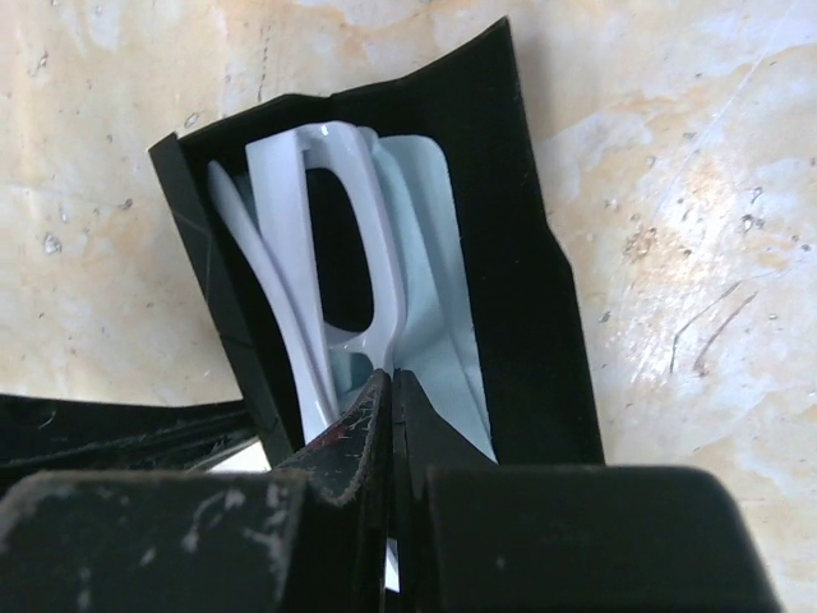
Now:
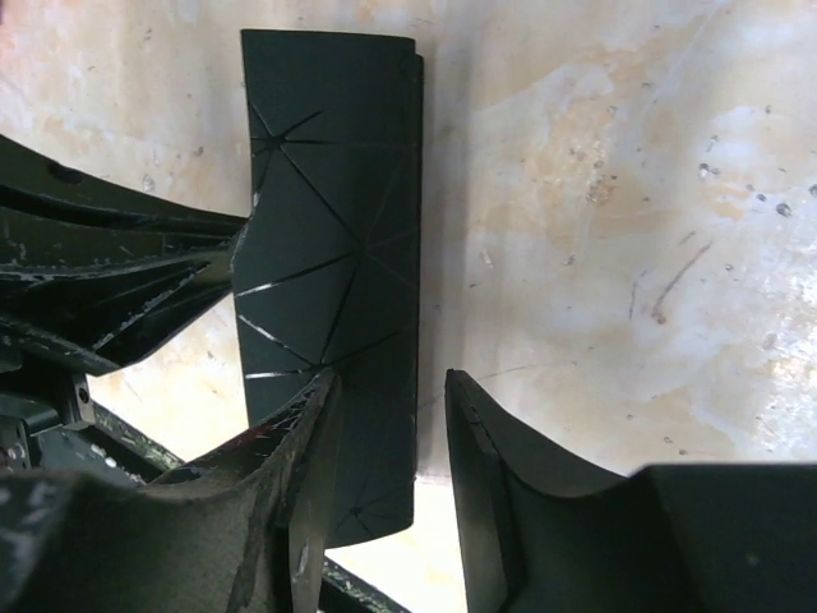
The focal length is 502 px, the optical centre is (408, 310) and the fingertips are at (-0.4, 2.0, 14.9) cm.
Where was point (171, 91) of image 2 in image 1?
[82, 131]
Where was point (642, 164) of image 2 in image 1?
[683, 215]
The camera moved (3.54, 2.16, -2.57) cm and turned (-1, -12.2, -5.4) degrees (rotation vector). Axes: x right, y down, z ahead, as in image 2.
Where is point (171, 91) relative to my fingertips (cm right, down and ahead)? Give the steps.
Same point in image 1: (82, 131)
Lens distortion: small
With the camera's turn undone = (82, 131) rotated by (1, 12.2, 5.4) degrees = (232, 117)
Shift in x = 232 - 171 = 61 px
Pixels from centre = 232 - 408 = -176 px
Depth = (focal length * move right - pixels from centre * move ahead) / shift = (502 * 3.54 - (-176) * (-2.57)) / 61 = (1777.08 - 452.32) / 61 = 1324.76 / 61 = 21.7 cm
Right of the camera = (x - centre x) * depth / focal length = (171 - 408) * 21.7 / 502 = -10.2 cm
Down from the camera = (y - centre y) * depth / focal length = (91 - 310) * 21.7 / 502 = -9.5 cm
From the fingertips = (right, down, depth) - fingertips = (-10.2, -9.5, 21.7) - (-0.4, 2.0, 14.9) = (-9.8, -11.5, 6.8) cm
Would closing now pinch that exact spot? no
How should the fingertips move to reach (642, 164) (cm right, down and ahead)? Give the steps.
Same point in image 1: (683, 215)
Lens distortion: small
With the camera's turn undone = (683, 215) rotated by (1, 12.2, 5.4) degrees = (854, 226)
Shift in x = 854 - 642 = 212 px
Pixels from centre = 854 - 408 = 446 px
Depth = (focal length * move right - pixels from centre * move ahead) / shift = (502 * 3.54 - 446 * (-2.57)) / 212 = (1777.08 - (-1146.22)) / 212 = 2923.3 / 212 = 13.8 cm
Right of the camera = (x - centre x) * depth / focal length = (642 - 408) * 13.8 / 502 = 6.4 cm
Down from the camera = (y - centre y) * depth / focal length = (164 - 310) * 13.8 / 502 = -4.0 cm
From the fingertips = (right, down, depth) - fingertips = (6.4, -4.0, 13.8) - (-0.4, 2.0, 14.9) = (6.8, -6.0, -1.1) cm
Would closing now pinch that exact spot? no
